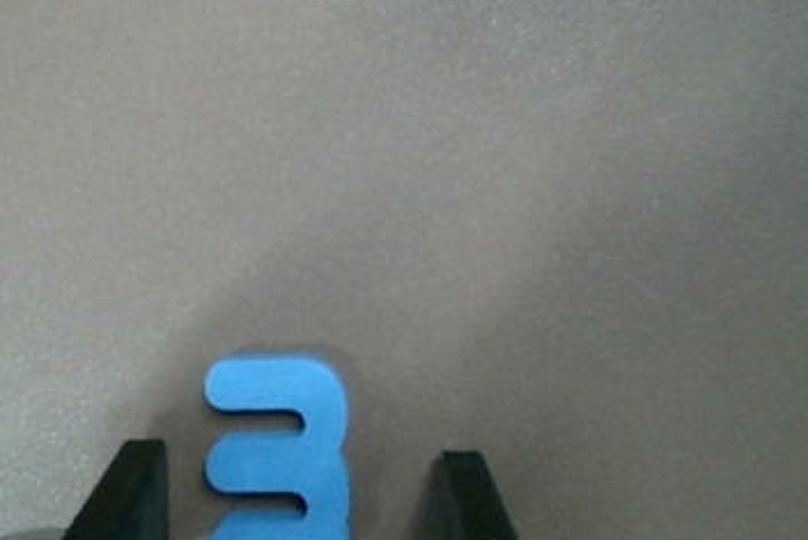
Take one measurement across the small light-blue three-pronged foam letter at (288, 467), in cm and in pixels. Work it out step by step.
Physical size ≈ 2.4 cm
Endpoints: (205, 467), (347, 467)
Size in the image = 347 − 205 = 142 px
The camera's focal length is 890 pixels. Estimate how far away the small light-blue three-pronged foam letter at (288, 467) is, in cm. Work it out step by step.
Distance from the camera = focal length × physical size / size in the image = 890 × 2.4 / 142 = 15.0 cm
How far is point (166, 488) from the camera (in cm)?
15.6
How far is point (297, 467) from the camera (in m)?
0.15
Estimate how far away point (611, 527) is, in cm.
15.4
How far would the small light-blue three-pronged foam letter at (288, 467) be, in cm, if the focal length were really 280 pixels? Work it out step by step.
Distance from the camera = focal length × physical size / size in the image = 280 × 2.4 / 142 = 4.7 cm
